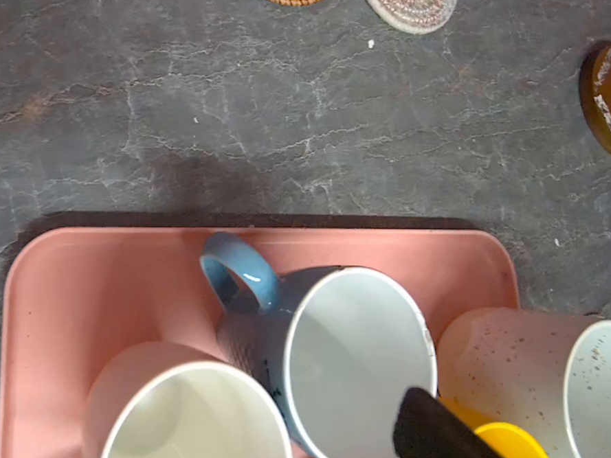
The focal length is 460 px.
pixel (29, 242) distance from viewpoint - 25 cm
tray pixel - (78, 301)
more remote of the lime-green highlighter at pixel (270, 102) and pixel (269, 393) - No lime-green highlighter in view
